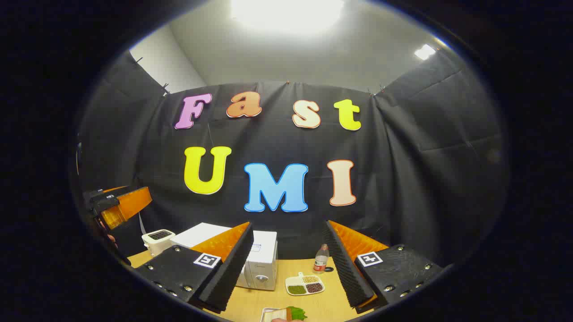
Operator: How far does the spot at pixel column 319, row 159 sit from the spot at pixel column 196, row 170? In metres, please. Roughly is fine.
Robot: ~0.71 metres.
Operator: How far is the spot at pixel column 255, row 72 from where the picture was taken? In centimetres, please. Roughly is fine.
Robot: ~177 centimetres.
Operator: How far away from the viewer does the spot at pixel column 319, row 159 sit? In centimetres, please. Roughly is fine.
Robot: ~81 centimetres.
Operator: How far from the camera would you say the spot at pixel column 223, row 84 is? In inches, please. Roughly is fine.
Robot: ~32 inches.
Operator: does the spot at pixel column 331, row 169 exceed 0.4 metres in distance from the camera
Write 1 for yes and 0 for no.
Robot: 1
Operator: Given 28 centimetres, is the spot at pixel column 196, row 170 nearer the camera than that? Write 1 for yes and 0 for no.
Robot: 0
